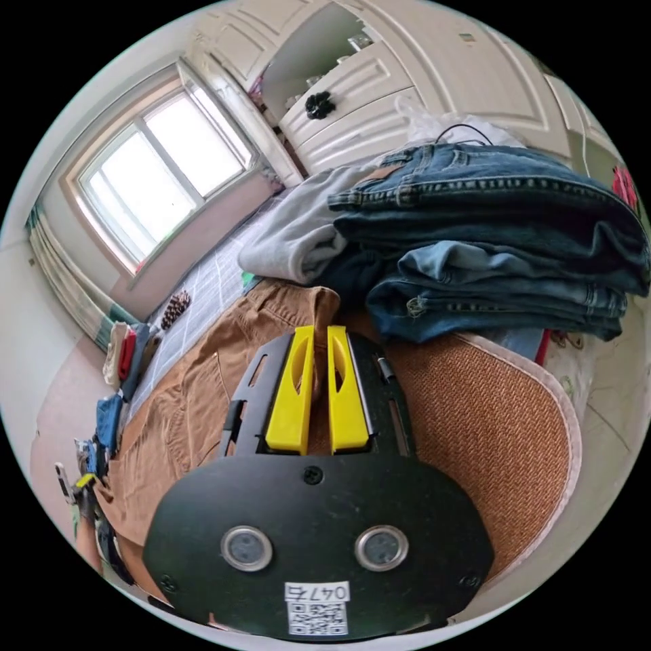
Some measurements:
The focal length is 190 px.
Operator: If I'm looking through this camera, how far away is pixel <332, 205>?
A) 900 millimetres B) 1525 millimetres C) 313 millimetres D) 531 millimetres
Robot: C
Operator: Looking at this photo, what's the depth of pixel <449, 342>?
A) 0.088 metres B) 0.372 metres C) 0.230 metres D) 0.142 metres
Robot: C
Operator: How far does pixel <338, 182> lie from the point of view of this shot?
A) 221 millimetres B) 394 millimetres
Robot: B
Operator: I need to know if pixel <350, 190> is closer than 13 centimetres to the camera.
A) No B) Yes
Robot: A
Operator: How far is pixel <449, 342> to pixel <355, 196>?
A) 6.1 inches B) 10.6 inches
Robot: B
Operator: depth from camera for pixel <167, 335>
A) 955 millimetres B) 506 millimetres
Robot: A
